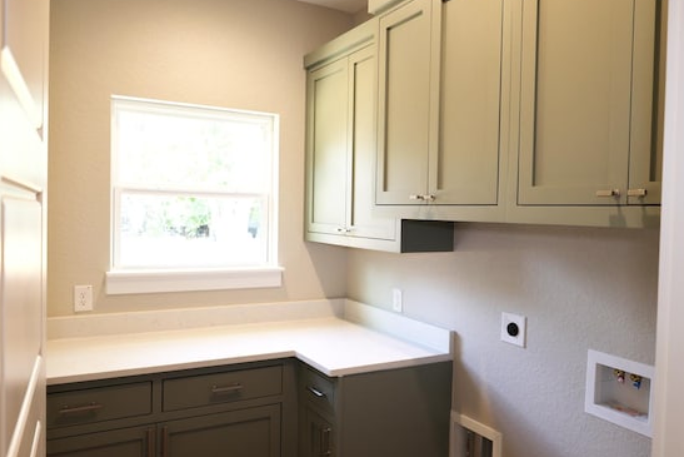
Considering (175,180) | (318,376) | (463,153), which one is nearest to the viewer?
(463,153)

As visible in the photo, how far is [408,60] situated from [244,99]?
106 centimetres

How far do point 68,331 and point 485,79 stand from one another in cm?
208

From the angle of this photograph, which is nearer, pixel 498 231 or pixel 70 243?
pixel 498 231

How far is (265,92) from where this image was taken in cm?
286

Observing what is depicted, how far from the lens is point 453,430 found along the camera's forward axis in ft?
7.62

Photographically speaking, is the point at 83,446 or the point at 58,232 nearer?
the point at 83,446

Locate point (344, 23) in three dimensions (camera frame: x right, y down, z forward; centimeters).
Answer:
(1, -117, 307)

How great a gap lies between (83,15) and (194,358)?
63.3 inches

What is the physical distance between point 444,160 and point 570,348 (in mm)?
755

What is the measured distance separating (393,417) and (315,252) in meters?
1.12

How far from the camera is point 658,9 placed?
46.3 inches

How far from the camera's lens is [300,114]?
2.97m

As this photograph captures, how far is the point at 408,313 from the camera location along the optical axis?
8.57 ft

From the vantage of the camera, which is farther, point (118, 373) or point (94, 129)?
point (94, 129)

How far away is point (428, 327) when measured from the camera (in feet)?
7.98

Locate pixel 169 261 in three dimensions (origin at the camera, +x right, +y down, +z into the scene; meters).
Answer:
(-0.87, 0.16, 2.73)

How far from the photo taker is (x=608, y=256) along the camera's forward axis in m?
1.65

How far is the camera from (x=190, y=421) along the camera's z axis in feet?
7.19

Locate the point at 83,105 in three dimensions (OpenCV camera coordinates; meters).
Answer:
(-1.17, -0.56, 2.46)

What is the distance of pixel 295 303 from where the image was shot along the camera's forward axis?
299 cm

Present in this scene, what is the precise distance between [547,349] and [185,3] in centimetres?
226

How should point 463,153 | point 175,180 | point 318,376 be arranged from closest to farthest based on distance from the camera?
point 463,153 → point 318,376 → point 175,180
